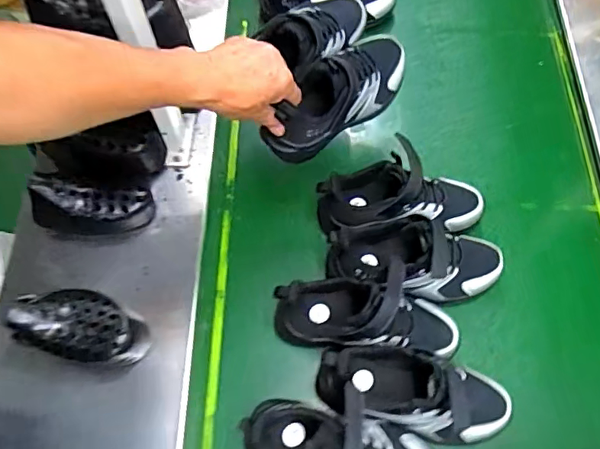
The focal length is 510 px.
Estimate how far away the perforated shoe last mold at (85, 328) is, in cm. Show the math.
Edge pixels: (7, 307), (150, 342)
Actual size across the view: about 16.1 cm
Size in pixels = sqrt((150 - 7)^2 + (342 - 307)^2) = 147 px
Depth = focal length * actual size / size in pixels = 510 * 16.1 / 147 = 55.9 cm
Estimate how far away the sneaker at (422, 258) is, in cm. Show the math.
Edge pixels: (330, 235), (500, 277)
Actual size across the view: about 22.0 cm
Size in pixels = sqrt((500 - 330)^2 + (277 - 235)^2) = 175 px
Depth = focal length * actual size / size in pixels = 510 * 22.0 / 175 = 64.1 cm
